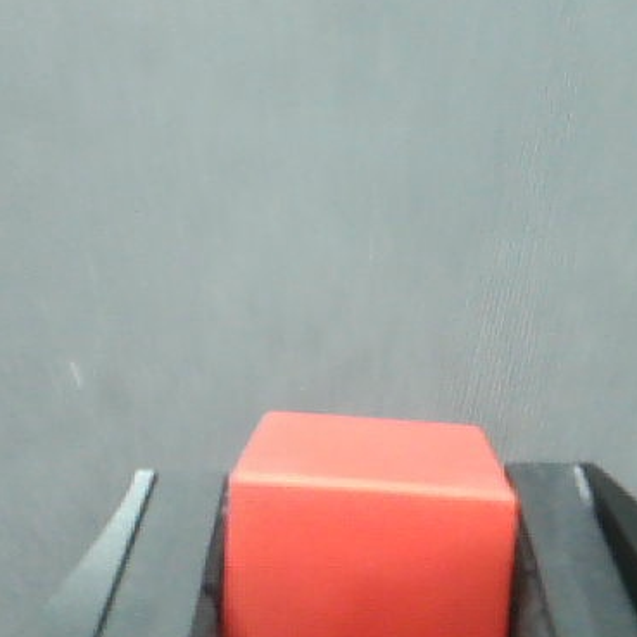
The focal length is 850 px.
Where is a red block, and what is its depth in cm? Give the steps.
Position in the image: (373, 527)
Opposite edges: (224, 572), (507, 585)
Size in the image = √((507 − 224)² + (585 − 572)²) = 283 px
Real size ≈ 3.2 cm
Depth = focal length × real size ÷ size in the image = 850 × 3.2 ÷ 283 = 9.6 cm
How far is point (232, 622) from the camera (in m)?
0.10
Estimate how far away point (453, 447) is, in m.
0.12
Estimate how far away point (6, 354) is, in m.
0.28
